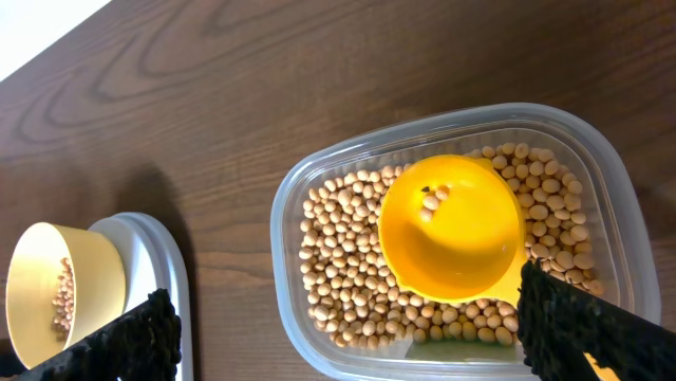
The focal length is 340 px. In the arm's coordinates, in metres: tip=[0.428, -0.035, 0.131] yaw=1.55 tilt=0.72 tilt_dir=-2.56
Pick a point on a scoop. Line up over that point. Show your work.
Scoop: at (449, 229)
Spot straight below the gripper: (405, 284)
Gap right in the image ~ 0.017 m
Gap up in the image ~ 0.026 m
Image right, in the arm's axes = (cos(yaw), sin(yaw)) = (cos(1.55), sin(1.55)) = (0.021, 1.000)
Image up, in the arm's axes = (-sin(yaw), cos(yaw)) = (-1.000, 0.021)
Move = gap right * image right + gap up * image up = 0.017 * (0.021, 1.000) + 0.026 * (-1.000, 0.021) = (-0.026, 0.018) m
Goal = tip + move = (0.428, -0.035) + (-0.026, 0.018) = (0.402, -0.017) m
Length of the move = sqrt((-0.026)**2 + 0.018**2) = 0.032 m
Lined up before moving (within 0.02 m)? 0.032 >= 0.02, so no
